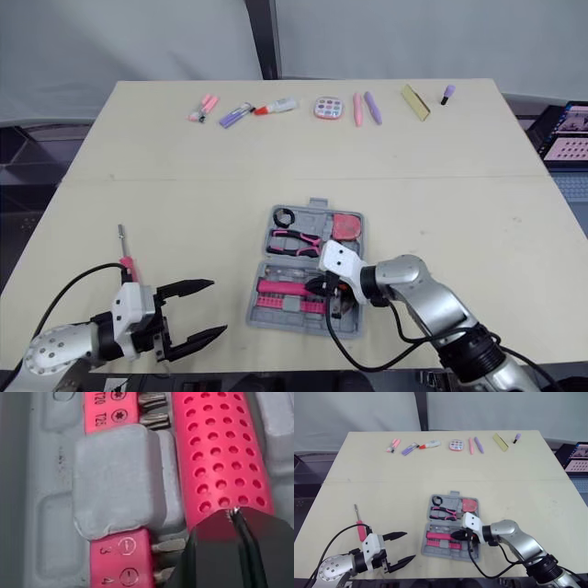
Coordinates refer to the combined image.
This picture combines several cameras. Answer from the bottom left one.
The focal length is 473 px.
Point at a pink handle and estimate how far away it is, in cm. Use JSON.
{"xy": [216, 420], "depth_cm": 12.4}
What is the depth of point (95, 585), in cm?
11.5
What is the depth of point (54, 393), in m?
0.16
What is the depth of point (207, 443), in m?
0.12
